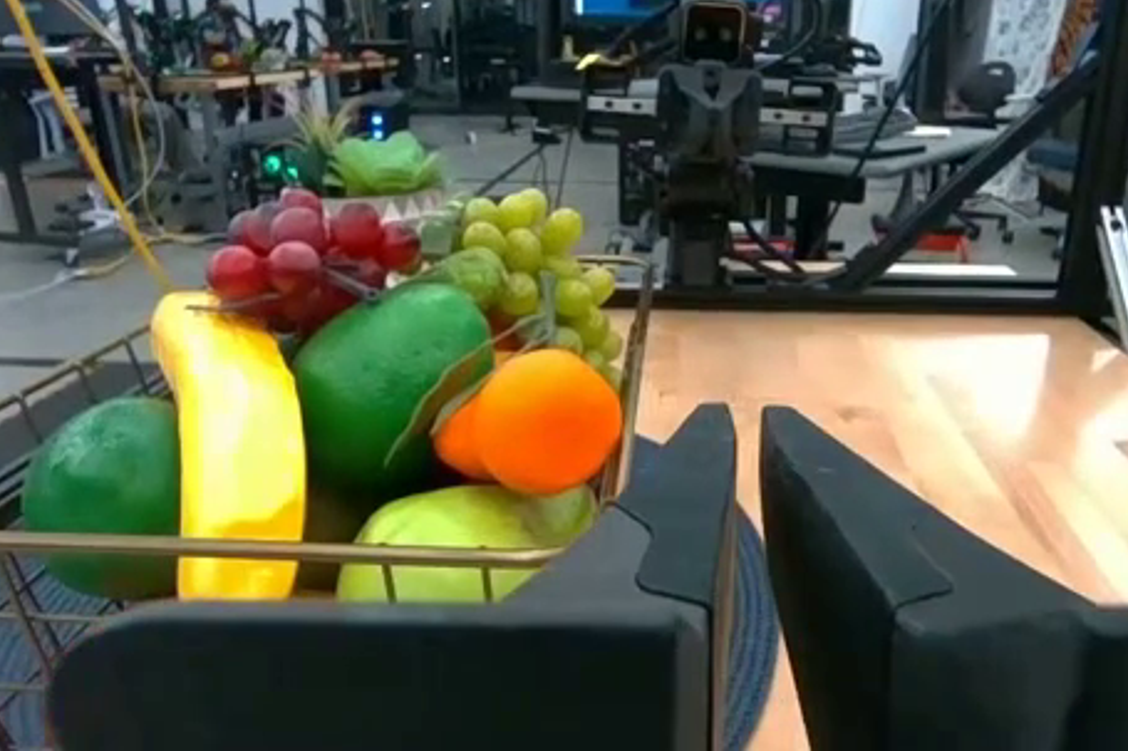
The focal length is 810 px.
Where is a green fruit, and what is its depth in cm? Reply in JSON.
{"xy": [375, 358], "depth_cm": 27.7}
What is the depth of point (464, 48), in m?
5.317
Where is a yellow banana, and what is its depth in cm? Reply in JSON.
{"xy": [244, 449], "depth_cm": 23.5}
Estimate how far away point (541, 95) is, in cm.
155.7
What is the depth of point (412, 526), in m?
0.231
